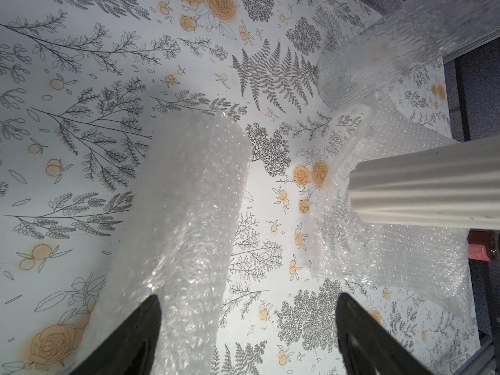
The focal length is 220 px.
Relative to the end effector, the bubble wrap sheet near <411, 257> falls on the right.
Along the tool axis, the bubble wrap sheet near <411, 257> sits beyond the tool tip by 23.6 centimetres.
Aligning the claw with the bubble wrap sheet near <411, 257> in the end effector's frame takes 30.7 centimetres to the right and 21.3 centimetres down.
